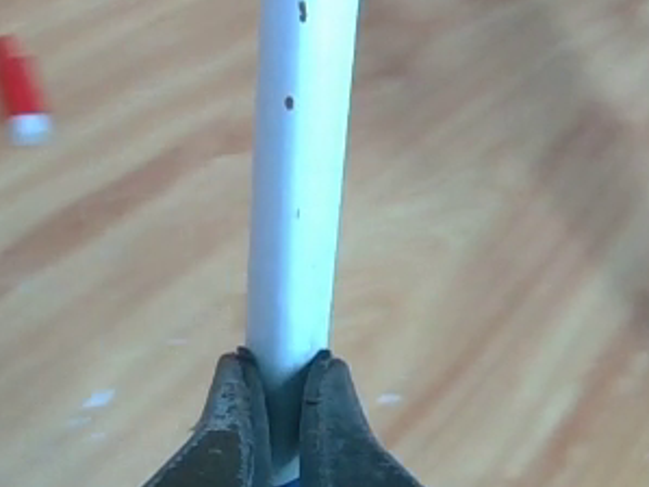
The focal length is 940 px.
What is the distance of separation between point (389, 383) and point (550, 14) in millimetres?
285

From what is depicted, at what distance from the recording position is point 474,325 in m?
0.43

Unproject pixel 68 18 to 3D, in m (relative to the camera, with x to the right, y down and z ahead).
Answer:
(-0.102, -0.089, 0.371)

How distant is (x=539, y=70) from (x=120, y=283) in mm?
303

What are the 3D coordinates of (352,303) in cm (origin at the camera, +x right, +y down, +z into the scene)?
(1.2, 2.5, 39.7)

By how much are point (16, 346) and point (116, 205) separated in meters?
0.07

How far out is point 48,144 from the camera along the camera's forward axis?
1.132 feet

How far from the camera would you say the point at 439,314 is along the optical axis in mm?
424

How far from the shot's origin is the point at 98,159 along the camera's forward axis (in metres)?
0.35

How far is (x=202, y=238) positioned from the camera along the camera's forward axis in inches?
14.46

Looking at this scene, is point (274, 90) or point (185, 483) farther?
point (274, 90)

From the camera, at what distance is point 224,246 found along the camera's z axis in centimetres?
37.2

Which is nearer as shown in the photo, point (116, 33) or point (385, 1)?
point (116, 33)

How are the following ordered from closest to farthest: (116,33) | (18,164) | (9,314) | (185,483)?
(185,483) → (9,314) → (18,164) → (116,33)

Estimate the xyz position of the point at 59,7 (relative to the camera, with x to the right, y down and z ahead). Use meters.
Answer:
(-0.105, -0.093, 0.371)

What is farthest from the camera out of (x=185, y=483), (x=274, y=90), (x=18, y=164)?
(x=18, y=164)

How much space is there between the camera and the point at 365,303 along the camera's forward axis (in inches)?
15.81

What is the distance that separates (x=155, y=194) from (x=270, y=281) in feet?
0.79

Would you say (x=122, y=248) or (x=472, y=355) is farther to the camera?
(x=472, y=355)

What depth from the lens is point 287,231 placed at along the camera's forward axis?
0.13 metres

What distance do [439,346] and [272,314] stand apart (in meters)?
0.29

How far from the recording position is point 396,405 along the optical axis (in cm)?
39.0

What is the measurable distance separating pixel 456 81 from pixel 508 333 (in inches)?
5.40
